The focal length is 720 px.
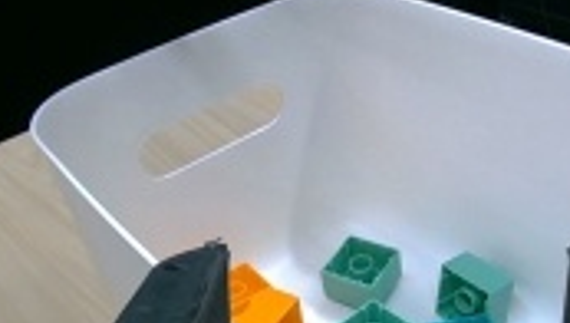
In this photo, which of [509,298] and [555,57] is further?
[509,298]

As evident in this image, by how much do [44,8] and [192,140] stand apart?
0.567 meters

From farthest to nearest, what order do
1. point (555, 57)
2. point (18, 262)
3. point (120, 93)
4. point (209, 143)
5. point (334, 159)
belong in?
point (209, 143)
point (18, 262)
point (334, 159)
point (120, 93)
point (555, 57)

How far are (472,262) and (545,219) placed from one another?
45mm

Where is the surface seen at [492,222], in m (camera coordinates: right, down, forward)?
(0.104, 0.031, 0.353)

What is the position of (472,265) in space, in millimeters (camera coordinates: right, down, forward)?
(94, 52, 349)

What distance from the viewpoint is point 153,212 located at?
1.166ft

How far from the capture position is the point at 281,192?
15.85 inches

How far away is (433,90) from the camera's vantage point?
35.0cm

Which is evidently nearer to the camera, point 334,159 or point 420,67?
point 420,67

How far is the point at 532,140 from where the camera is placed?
12.34 inches

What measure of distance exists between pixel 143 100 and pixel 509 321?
20.5 centimetres

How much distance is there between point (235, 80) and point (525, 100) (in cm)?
13.8

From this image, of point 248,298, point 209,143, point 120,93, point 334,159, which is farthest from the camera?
point 209,143

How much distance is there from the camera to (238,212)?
0.389 m

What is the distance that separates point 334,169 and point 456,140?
82 millimetres

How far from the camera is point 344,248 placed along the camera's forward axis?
15.07 inches

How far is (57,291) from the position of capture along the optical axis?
0.431 metres

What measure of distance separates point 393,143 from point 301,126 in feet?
0.167

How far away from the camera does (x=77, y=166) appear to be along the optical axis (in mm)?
321

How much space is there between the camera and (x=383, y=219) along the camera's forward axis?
1.346 ft

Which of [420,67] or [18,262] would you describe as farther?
[18,262]

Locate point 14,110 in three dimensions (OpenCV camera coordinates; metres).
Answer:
(-0.377, -0.068, 1.047)
